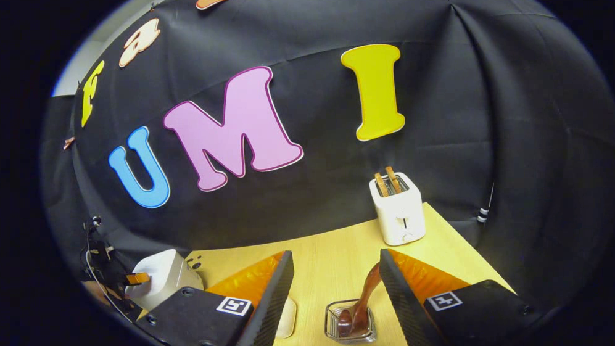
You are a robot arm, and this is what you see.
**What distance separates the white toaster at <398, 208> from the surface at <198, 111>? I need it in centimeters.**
roughly 59.2 cm

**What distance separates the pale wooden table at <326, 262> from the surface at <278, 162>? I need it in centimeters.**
roughly 36.1 cm

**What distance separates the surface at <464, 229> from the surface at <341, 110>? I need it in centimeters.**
roughly 63.8 cm

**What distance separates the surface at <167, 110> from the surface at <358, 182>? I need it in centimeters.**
roughly 64.7 cm

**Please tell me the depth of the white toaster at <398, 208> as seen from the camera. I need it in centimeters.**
Depth: 43.0 cm.

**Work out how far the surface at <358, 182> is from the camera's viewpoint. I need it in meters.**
0.599 m.

